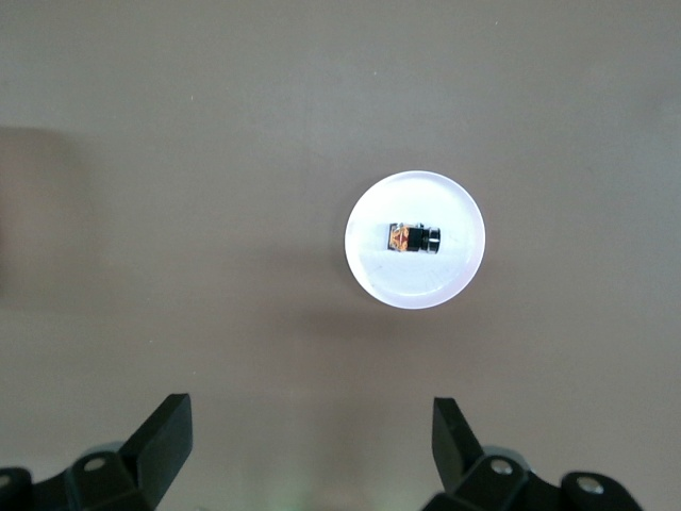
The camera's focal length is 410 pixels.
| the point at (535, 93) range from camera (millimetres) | 520 |
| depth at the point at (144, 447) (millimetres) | 113 |
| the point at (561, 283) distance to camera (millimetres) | 568 |
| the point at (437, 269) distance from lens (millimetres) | 569 |
